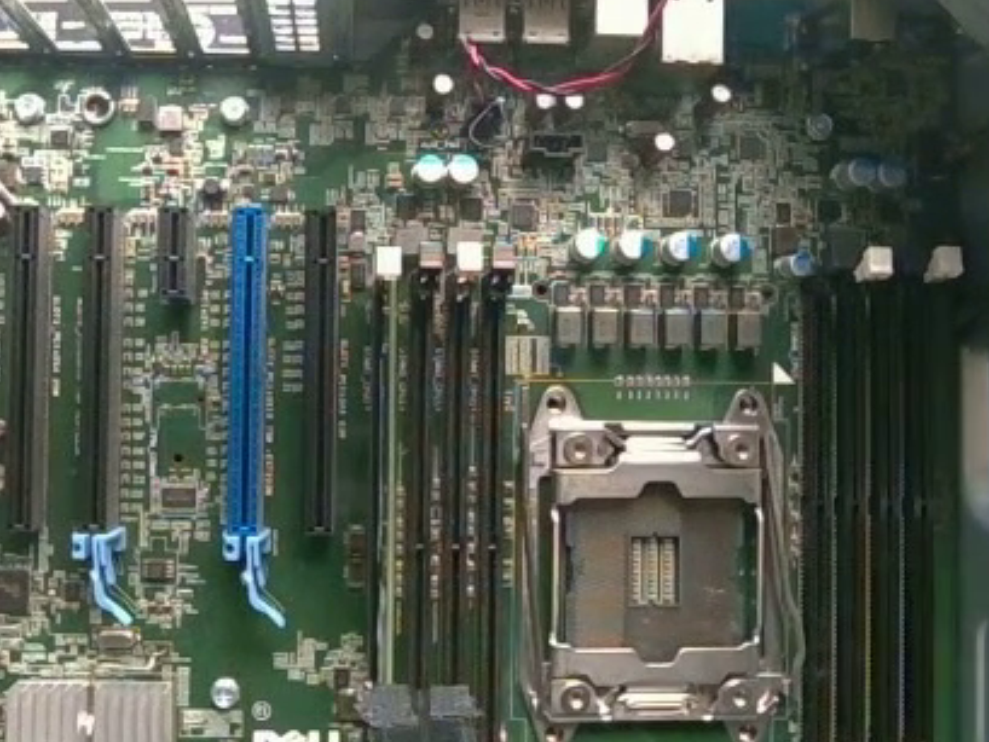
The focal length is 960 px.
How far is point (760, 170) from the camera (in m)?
0.28
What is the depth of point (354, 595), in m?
0.27
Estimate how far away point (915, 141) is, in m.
0.28
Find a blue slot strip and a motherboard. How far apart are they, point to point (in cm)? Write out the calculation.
Blue slot strip: at (245, 537), depth ≈ 26.2 cm
Motherboard: at (288, 397), depth ≈ 27.3 cm
Offset across the image ≈ 4.0 cm
Depth offset = 27.3 − 26.2 = 1.1 cm
Distance = √(offset across the image² + depth offset²) = √(4.0² + 1.1²) = 4.1 cm
